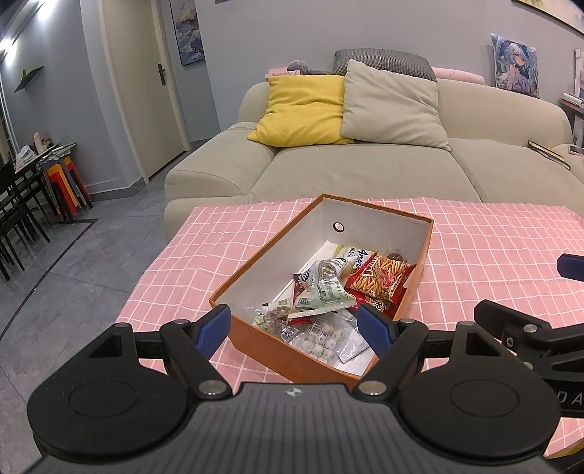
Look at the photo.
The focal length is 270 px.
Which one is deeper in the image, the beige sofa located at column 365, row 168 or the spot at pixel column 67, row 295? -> The more distant is the spot at pixel column 67, row 295.
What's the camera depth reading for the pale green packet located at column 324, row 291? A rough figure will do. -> I'd say 0.35 metres.
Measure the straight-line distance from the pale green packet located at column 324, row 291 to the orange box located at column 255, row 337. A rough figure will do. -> It comes to 0.11 metres.
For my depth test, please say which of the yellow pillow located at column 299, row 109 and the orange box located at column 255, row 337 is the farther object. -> I'd go with the yellow pillow.
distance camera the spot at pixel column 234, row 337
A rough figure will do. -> Roughly 0.35 metres from the viewpoint.
